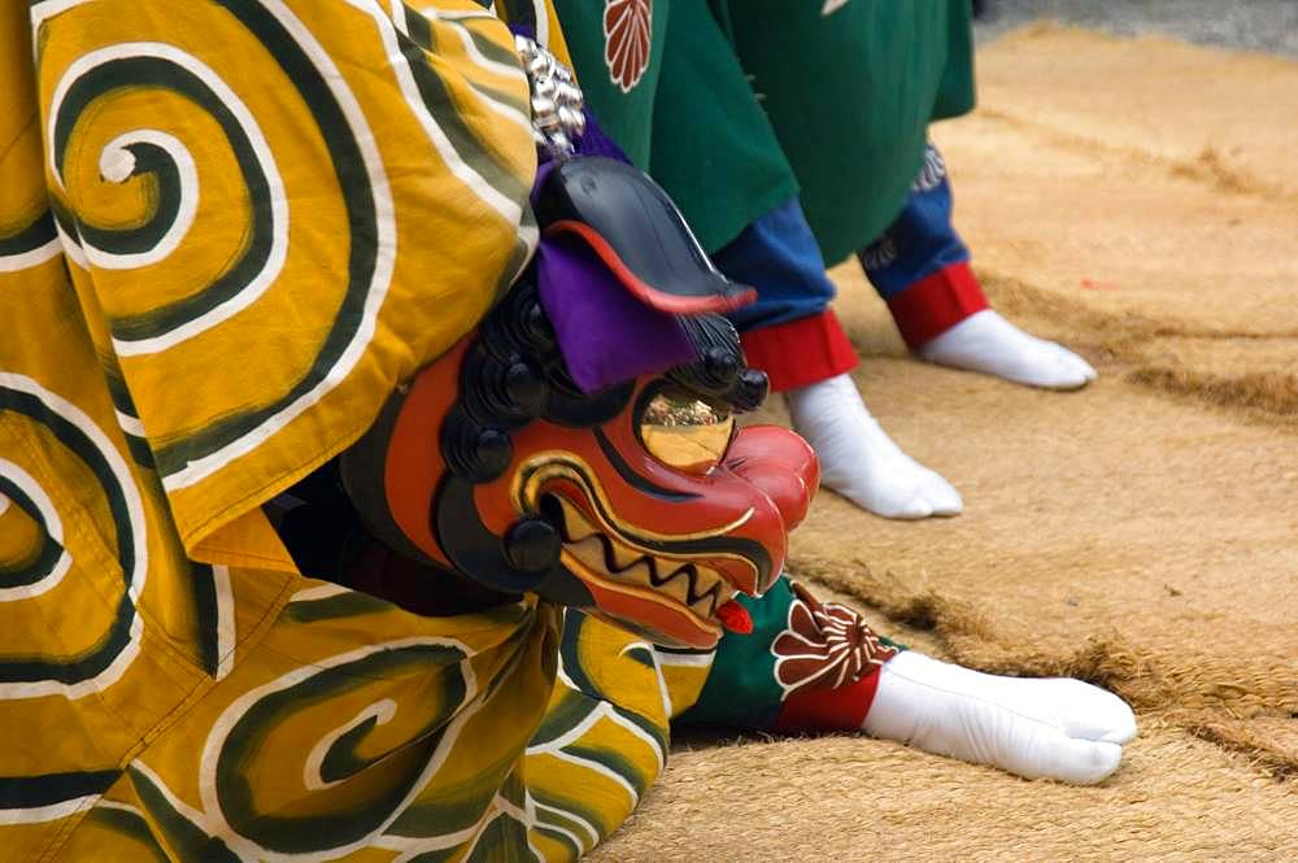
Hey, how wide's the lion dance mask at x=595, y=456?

~1.0 feet

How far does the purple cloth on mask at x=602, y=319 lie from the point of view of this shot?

~7.0 feet

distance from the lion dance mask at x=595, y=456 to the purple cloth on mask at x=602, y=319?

~0.4 feet

